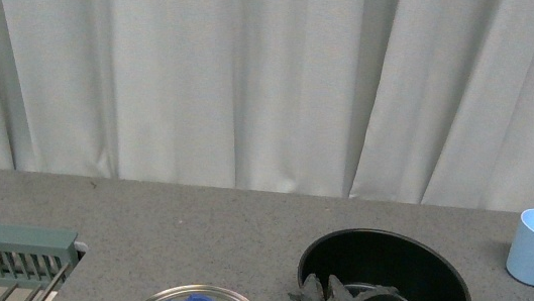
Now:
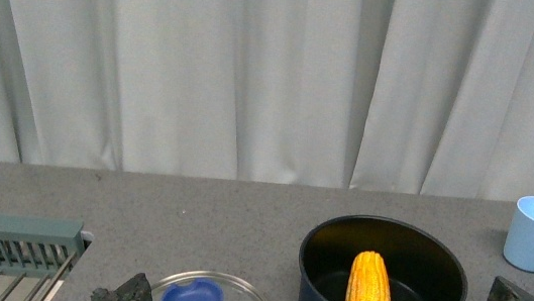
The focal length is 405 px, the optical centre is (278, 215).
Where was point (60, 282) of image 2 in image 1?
[53, 293]
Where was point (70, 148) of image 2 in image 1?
[64, 155]
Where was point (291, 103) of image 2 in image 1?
[290, 111]
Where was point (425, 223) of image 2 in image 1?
[426, 234]
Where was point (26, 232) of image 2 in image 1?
[19, 243]
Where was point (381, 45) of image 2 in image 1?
[382, 54]
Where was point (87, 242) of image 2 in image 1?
[80, 253]
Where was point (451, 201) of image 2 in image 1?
[453, 211]
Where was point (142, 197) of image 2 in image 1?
[138, 206]
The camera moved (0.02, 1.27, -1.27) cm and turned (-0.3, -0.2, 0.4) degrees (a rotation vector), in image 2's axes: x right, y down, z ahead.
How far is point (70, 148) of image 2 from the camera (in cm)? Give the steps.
Match in image 1: (64, 155)
Lens distortion: small
Without the rotation = (64, 155) rotated by (0.3, 0.2, -0.4) degrees = (65, 154)
Disparity in y = 154 - 148 = 6 px, too small to triangulate
Depth by eye ≈ 69.6 cm
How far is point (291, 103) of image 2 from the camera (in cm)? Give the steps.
Match in image 1: (290, 111)
Lens distortion: small
Without the rotation = (290, 111) rotated by (0.3, 0.2, -0.4) degrees = (291, 109)
Disparity in y = 109 - 103 = 6 px, too small to triangulate
Depth by eye ≈ 62.9 cm
